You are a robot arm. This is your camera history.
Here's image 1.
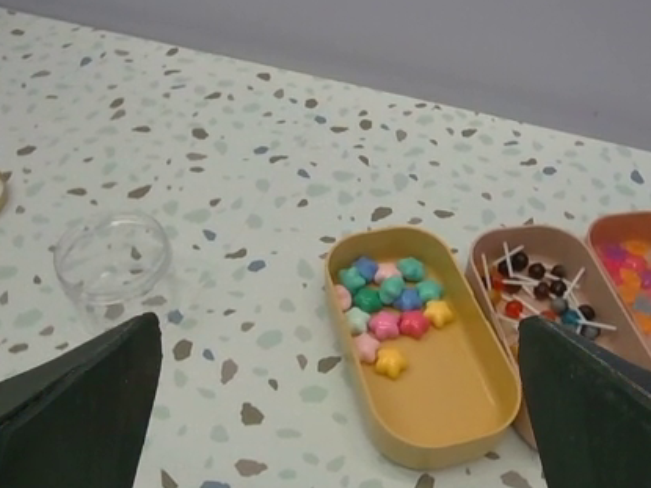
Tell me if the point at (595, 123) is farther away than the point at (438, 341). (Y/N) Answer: Y
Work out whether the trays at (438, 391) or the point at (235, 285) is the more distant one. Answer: the point at (235, 285)
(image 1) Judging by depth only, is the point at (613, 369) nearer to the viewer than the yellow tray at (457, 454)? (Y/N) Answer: Y
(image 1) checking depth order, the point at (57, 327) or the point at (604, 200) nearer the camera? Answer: the point at (57, 327)
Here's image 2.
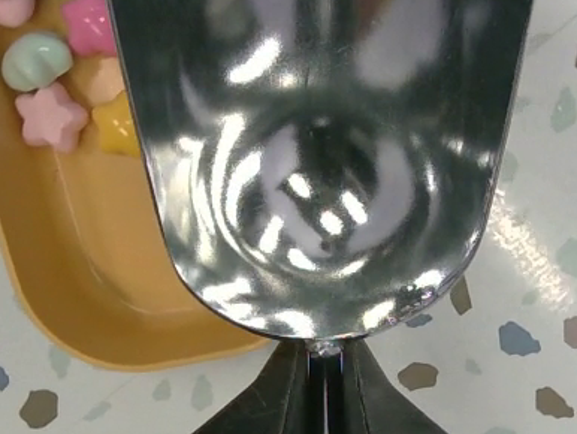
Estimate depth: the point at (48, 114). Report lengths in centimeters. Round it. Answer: about 21 cm
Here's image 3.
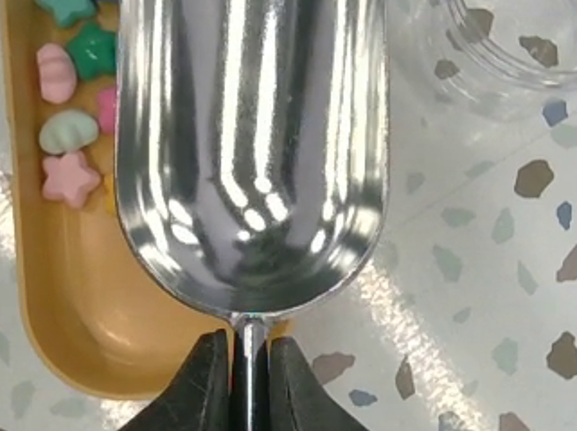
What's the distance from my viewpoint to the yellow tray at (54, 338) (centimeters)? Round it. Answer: about 27 cm
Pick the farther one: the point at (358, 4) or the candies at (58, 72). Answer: the candies at (58, 72)
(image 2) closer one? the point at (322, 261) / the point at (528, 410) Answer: the point at (322, 261)
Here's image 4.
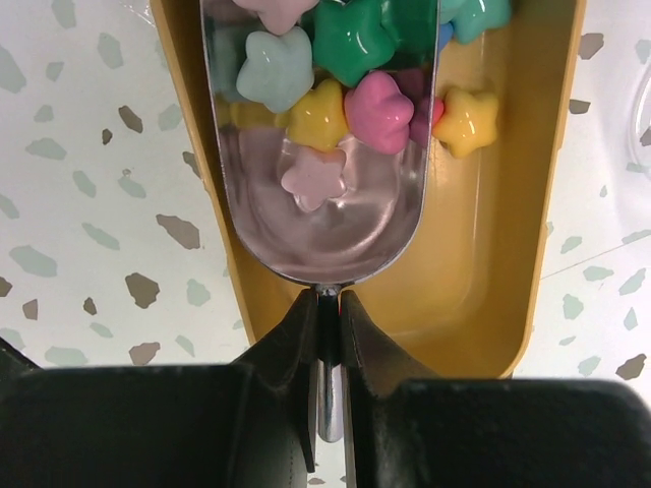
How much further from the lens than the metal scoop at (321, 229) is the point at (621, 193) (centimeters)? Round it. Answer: about 3 cm
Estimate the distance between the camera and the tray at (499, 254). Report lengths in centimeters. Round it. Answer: about 16 cm
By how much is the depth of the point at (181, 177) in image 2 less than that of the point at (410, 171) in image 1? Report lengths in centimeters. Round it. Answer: 51 cm
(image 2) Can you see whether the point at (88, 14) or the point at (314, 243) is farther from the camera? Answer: the point at (88, 14)
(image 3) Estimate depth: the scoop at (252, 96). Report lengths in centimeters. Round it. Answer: about 14 cm
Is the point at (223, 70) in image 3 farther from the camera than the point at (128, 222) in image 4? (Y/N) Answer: N
